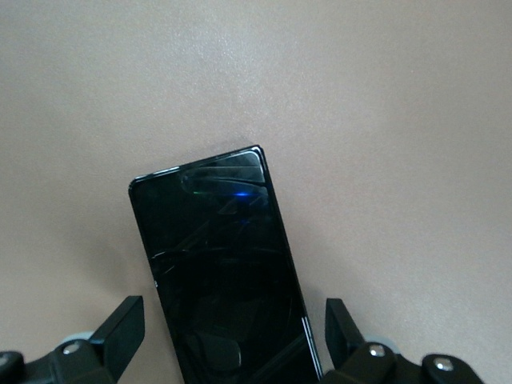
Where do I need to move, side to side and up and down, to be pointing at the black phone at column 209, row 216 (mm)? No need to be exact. left by 13 mm / up by 49 mm
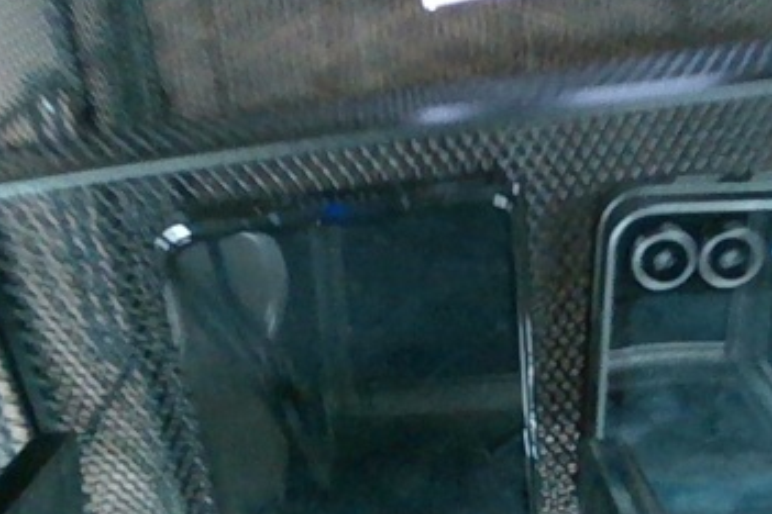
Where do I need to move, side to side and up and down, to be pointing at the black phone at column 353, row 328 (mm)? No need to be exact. right by 2 mm / up by 20 mm
